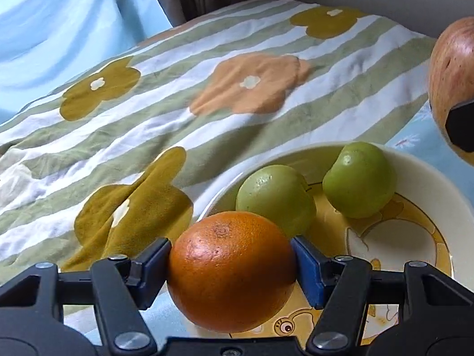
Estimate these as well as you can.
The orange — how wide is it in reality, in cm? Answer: 5.1
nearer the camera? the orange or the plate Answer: orange
